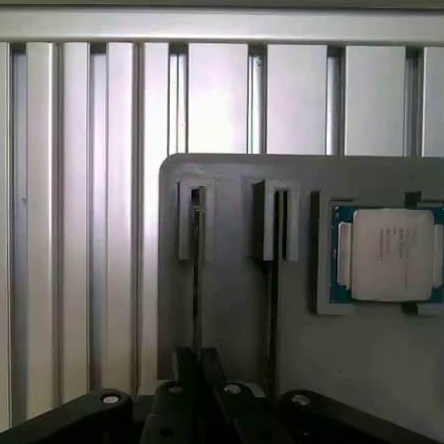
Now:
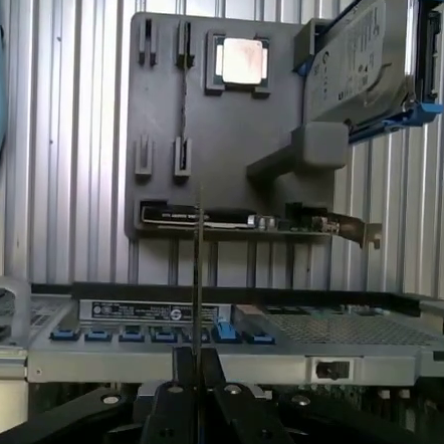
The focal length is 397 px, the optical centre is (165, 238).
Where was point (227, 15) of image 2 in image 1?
[348, 149]
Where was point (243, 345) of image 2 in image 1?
out of view
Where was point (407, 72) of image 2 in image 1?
out of view
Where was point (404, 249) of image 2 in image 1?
out of view
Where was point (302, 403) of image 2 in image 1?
on the gripper
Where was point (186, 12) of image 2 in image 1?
[267, 148]
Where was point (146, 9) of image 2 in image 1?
[190, 144]
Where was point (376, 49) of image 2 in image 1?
out of view
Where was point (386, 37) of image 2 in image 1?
out of view
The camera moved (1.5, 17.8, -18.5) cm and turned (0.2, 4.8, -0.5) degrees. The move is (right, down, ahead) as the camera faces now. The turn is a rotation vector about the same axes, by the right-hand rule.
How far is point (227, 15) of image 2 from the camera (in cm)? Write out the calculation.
Same point in image 1: (348, 149)
Lens distortion: small
Corrected for the turn = (348, 149) rotated by (-0.2, -4.8, 0.5) degrees = (310, 155)
Shift in y = 155 - 15 = 140 px
Pixels from centre = 155 - 238 = -83 px
Depth = (focal length · move down - pixels from centre · move ahead) / shift = (397 · 17.8 - (-83) · (-18.5)) / 140 = (7066.6 - 1535.5) / 140 = 5531.1 / 140 = 39.5 cm
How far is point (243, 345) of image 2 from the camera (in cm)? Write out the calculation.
Same point in image 1: out of view, so can't triangulate
Depth ≈ 24.1 cm
